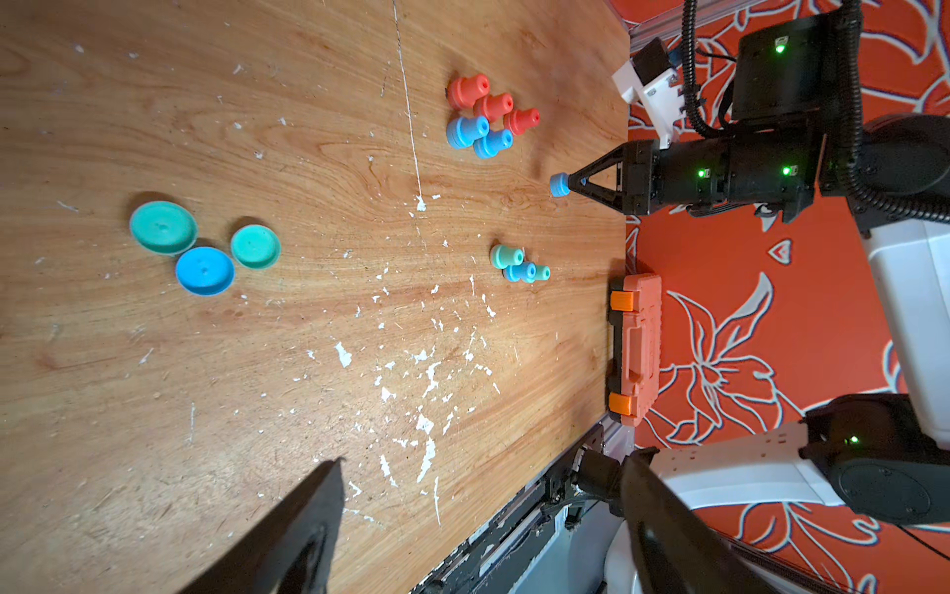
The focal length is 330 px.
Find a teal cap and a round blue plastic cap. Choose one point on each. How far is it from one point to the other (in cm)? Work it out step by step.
Teal cap: at (163, 225), depth ≈ 17.9 cm
Round blue plastic cap: at (206, 267), depth ≈ 19.3 cm
Gap across the image ≈ 2.3 cm
Depth gap = 19.3 - 17.9 = 1.4 cm
Straight-line distance = √(gap across the image² + depth gap²) = √(2.3² + 1.4²) = 2.7 cm
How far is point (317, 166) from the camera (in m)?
0.240
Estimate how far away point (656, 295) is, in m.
0.704
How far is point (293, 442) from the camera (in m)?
0.235
